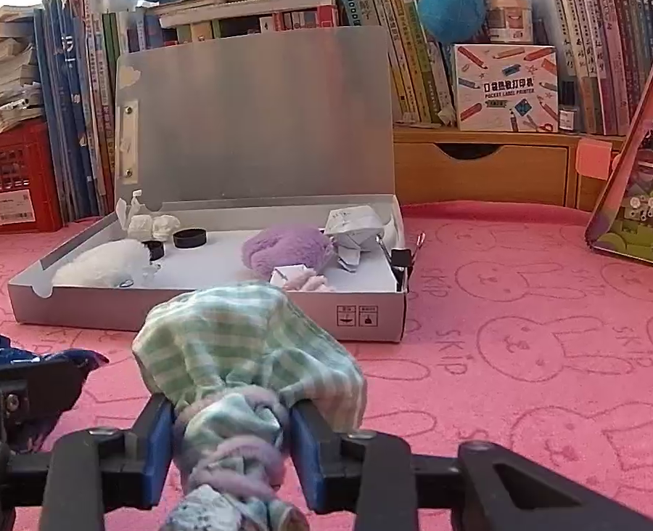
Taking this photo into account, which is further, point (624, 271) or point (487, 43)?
point (487, 43)

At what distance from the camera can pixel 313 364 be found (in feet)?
0.442

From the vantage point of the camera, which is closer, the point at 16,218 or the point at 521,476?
the point at 521,476

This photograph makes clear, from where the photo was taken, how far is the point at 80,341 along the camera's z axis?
0.353m

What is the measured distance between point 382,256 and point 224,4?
0.338 meters

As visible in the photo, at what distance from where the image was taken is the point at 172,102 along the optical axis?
1.884 feet

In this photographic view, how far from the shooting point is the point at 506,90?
0.548 meters

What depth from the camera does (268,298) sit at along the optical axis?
0.464 feet

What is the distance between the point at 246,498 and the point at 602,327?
328mm

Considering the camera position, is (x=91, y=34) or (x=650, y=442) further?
(x=91, y=34)

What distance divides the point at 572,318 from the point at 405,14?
1.315ft

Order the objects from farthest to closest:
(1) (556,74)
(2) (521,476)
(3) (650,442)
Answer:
(1) (556,74), (3) (650,442), (2) (521,476)

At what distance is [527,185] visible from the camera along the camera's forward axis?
570 millimetres

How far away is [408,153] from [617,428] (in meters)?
0.391

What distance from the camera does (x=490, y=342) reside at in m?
0.345

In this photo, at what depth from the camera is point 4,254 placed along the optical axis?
0.537m

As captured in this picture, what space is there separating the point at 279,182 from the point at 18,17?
374mm

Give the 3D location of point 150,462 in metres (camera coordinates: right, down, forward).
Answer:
(-0.031, 0.036, 0.091)

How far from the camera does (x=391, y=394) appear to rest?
0.297 meters

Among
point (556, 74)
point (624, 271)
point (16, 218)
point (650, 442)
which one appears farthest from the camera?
point (16, 218)

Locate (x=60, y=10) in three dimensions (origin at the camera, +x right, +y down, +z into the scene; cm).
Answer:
(-29.9, -30.5, 52.9)

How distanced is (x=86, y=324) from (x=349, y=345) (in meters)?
0.190

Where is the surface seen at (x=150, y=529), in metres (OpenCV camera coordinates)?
(-0.072, 0.114, 0.204)
